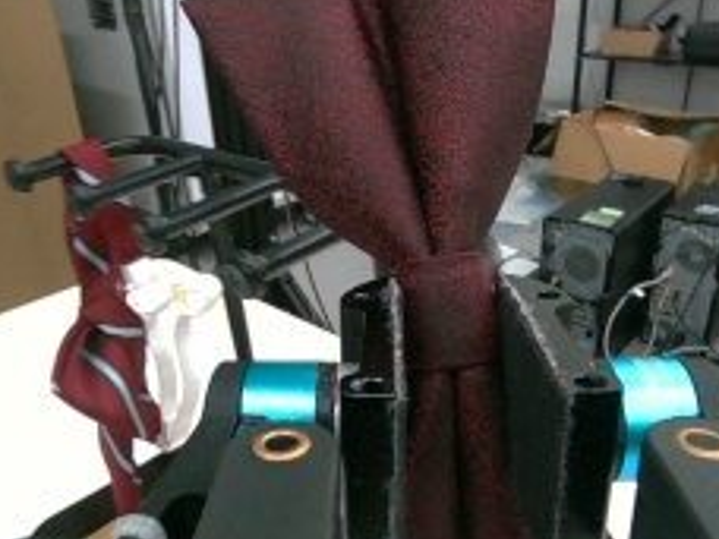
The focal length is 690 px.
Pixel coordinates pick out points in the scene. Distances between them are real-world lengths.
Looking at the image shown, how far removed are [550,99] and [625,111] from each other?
66.5 cm

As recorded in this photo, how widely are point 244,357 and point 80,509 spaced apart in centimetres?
11.2

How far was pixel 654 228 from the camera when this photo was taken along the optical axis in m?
1.567

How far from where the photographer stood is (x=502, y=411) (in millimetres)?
95

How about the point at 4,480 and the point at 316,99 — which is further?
the point at 4,480

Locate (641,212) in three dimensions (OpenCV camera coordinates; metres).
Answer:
(0.619, -0.124, 1.492)

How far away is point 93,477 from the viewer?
37.8 cm

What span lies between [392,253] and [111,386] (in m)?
0.197

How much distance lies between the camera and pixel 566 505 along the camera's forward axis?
0.245ft

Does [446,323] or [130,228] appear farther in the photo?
[130,228]

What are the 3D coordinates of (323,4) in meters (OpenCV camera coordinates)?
(-0.005, -0.035, 0.094)

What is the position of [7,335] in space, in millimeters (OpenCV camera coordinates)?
(-272, 52, 534)

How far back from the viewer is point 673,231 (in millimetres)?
1516

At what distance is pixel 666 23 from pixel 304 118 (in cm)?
327.1

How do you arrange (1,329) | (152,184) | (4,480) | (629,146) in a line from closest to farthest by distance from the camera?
(152,184)
(4,480)
(1,329)
(629,146)

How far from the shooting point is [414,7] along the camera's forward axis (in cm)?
9.4

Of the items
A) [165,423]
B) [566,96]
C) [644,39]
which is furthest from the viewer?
[566,96]

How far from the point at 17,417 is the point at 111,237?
22.0 cm

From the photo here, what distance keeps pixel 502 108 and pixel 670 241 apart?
1584 millimetres

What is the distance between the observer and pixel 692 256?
1.505 m

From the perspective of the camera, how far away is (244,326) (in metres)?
0.292

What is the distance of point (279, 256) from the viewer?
17.5 cm

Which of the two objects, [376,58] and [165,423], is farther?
[165,423]
